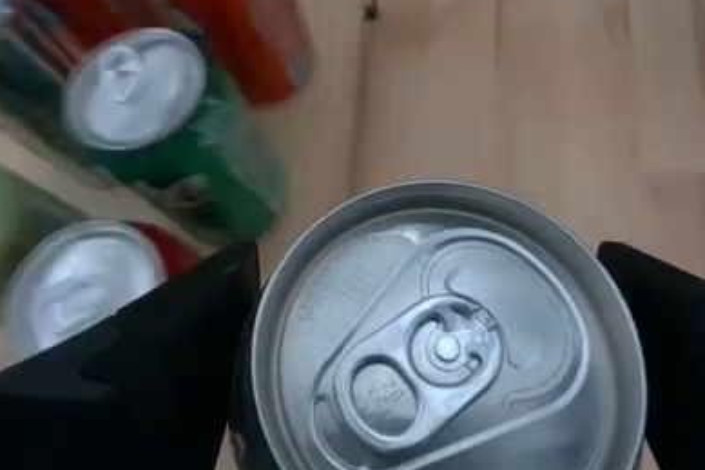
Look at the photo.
how long the silver-topped can located at (156, 113) in real life
[cm]
=> 11.3
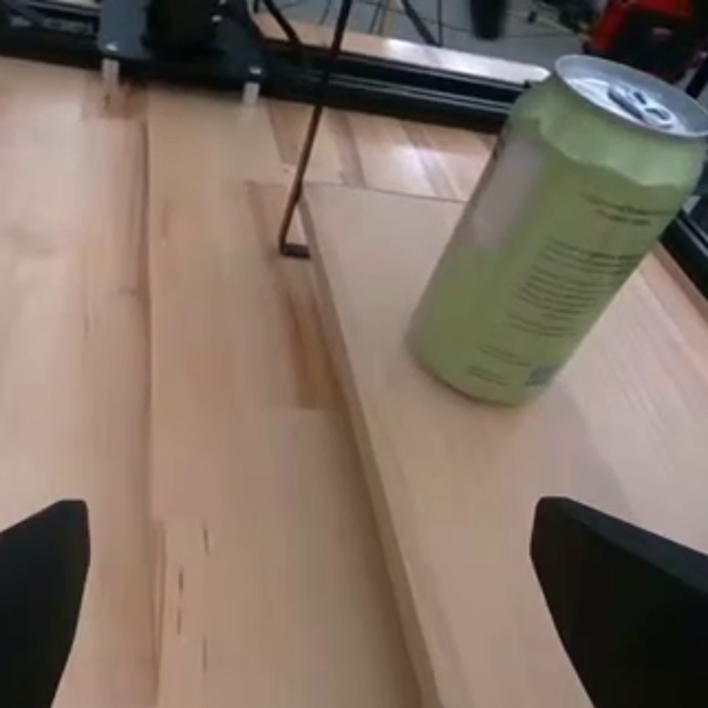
how long the can located at (594, 166) in real life
[cm]
=> 12.7
